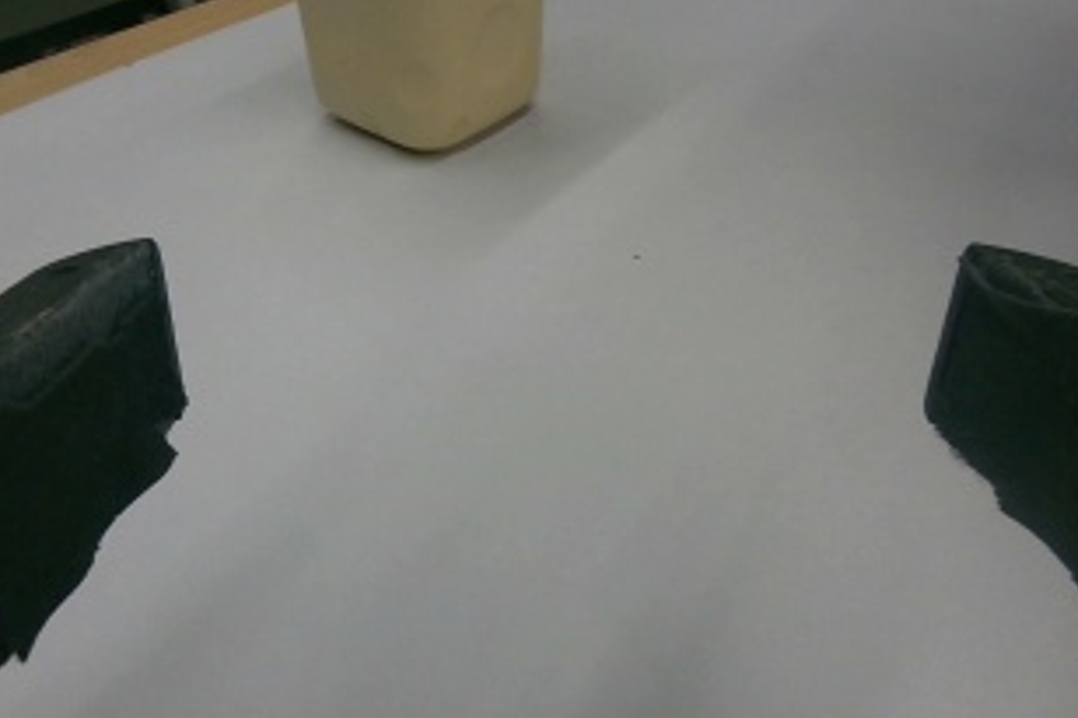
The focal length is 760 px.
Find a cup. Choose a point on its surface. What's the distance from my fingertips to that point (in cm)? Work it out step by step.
Where the fingertips would meet: at (534, 265), depth ≈ 10.8 cm
Cup: at (428, 8), depth ≈ 27.4 cm
Ahead = object depth − fingertip depth = 27.4 − 10.8 = 16.6 cm
Right of the fingertips ≈ -3.1 cm
Down from the fingertips ≈ -10.0 cm
Total distance = √(ahead² + right² + down²) = √(16.6² + (-3.1)² + (-10.0)²) = 19.6 cm
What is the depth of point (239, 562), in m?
0.179
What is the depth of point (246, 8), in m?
0.498
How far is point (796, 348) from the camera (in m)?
0.234
